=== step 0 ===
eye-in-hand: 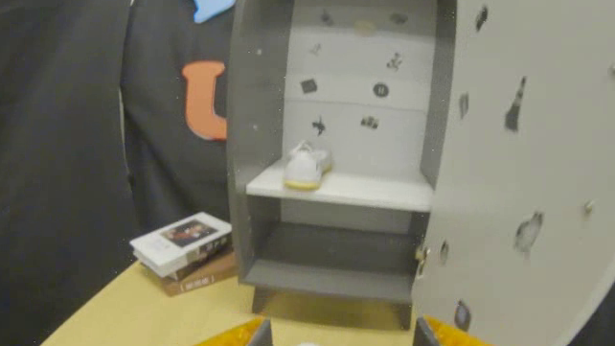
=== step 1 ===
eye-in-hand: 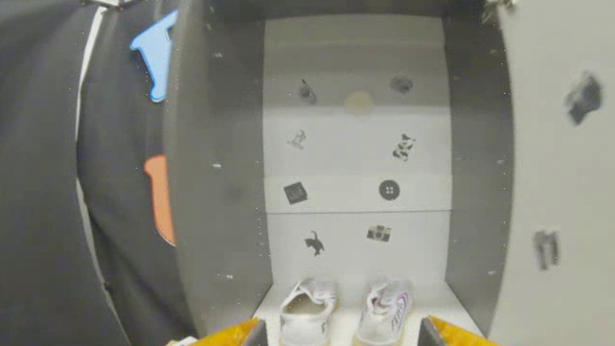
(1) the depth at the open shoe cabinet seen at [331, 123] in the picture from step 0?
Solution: 75.1 cm
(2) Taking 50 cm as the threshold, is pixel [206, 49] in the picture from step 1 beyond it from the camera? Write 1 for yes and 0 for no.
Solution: 0
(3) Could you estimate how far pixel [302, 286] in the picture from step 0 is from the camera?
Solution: 54.7 cm
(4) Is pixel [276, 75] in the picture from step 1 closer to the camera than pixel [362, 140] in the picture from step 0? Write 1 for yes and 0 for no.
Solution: 1
